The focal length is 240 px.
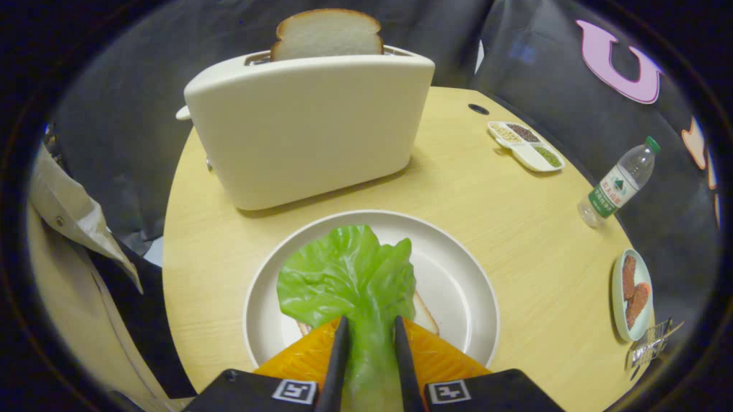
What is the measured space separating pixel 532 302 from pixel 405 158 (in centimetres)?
24.0

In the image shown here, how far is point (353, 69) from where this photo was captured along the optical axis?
5.58 inches

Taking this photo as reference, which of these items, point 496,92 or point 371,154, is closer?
point 371,154

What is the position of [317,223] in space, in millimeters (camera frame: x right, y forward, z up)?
(-41, 194, -16)

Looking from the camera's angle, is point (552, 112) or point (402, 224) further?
point (552, 112)

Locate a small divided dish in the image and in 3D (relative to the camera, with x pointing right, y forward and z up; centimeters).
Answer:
(527, 146), at (30.9, 37.4, 14.6)

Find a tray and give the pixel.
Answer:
(615, 294)

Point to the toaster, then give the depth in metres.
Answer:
(309, 131), 0.177 metres

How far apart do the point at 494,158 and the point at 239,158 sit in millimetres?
371

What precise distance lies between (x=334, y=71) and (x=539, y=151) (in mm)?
430

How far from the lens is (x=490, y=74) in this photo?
0.597 m

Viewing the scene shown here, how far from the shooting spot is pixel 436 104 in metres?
0.481

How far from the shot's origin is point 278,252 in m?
0.178

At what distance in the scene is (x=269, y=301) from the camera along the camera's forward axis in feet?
0.544

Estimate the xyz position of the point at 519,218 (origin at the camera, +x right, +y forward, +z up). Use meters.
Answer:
(0.205, 0.270, -0.015)

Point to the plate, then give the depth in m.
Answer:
(460, 286), 0.187 m

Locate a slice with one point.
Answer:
(327, 34)

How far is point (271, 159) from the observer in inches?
7.40

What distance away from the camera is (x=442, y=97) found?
0.515m

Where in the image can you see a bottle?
[619,182]

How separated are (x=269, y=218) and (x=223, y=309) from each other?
0.118m

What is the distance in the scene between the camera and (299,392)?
0.170ft
